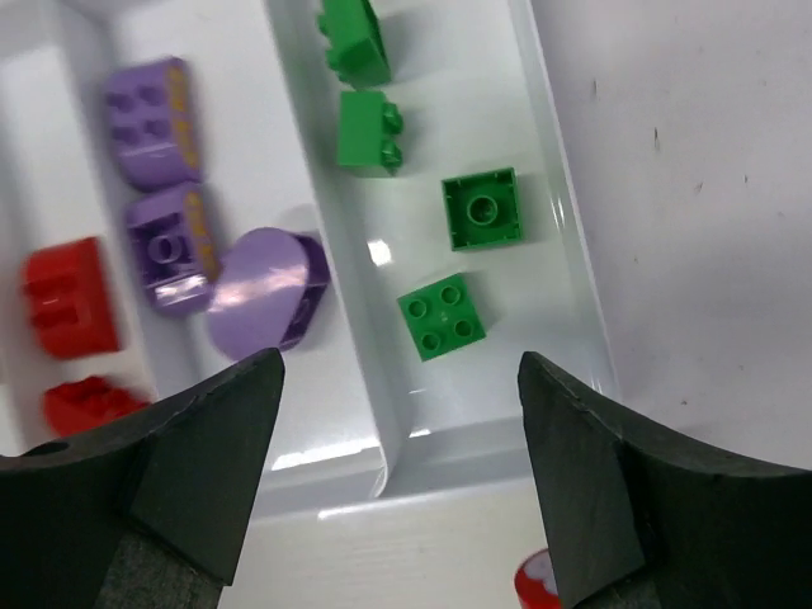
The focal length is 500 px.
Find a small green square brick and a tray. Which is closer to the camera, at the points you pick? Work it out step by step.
Small green square brick: at (438, 311), depth ≈ 22.5 cm
Tray: at (260, 114), depth ≈ 24.8 cm
Compare the depths: 22.5 < 24.8
Closer to the camera: small green square brick
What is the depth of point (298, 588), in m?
0.268
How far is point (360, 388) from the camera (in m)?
0.251
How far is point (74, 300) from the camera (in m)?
0.249
